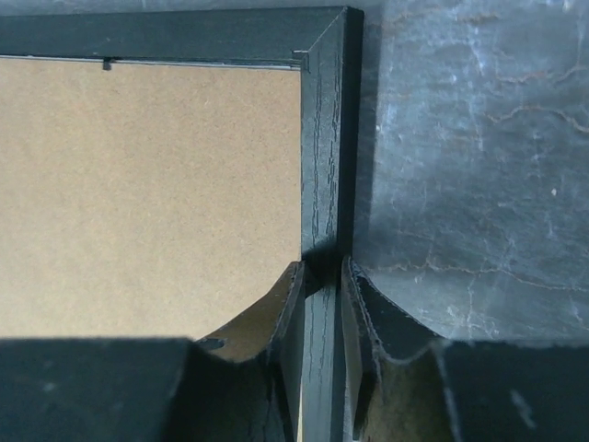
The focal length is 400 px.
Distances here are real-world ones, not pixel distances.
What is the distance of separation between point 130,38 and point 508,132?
15.0 cm

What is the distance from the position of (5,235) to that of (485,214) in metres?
0.29

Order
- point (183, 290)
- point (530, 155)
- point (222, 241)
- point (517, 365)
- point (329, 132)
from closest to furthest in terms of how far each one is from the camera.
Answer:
point (517, 365)
point (530, 155)
point (329, 132)
point (222, 241)
point (183, 290)

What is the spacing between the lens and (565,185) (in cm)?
11.1

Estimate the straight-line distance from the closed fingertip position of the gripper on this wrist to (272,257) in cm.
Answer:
2.9

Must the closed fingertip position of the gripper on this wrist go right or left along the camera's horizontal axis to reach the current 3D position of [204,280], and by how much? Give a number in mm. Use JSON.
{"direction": "left", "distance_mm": 54}

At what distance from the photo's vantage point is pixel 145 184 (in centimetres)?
19.3

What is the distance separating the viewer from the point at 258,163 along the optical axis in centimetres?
15.8

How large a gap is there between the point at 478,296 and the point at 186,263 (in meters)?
0.13

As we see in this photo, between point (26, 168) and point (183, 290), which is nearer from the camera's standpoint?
point (183, 290)

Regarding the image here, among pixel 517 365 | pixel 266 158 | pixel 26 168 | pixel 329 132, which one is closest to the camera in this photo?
pixel 517 365

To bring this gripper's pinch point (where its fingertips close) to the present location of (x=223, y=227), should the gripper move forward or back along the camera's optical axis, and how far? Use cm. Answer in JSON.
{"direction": "forward", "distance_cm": 2.8}

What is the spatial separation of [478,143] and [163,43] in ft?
0.41

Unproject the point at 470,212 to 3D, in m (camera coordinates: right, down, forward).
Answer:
(0.058, -0.003, 0.127)

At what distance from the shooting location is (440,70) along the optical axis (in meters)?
0.12

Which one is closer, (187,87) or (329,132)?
(329,132)

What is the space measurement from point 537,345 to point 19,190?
280 millimetres

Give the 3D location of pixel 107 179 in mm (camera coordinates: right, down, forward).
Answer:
(-92, -21, 204)

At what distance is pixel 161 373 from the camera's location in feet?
0.11

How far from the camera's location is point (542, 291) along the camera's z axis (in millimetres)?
124

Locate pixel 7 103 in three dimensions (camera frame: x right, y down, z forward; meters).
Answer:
(-0.150, -0.062, 0.221)

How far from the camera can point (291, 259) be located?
0.542 ft

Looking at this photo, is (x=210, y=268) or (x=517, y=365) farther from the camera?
(x=210, y=268)

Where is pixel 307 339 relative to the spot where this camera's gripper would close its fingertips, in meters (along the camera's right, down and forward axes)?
(-0.005, 0.034, 0.023)

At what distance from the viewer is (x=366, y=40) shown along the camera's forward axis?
125 mm

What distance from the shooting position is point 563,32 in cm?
9.9

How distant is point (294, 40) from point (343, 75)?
22 millimetres
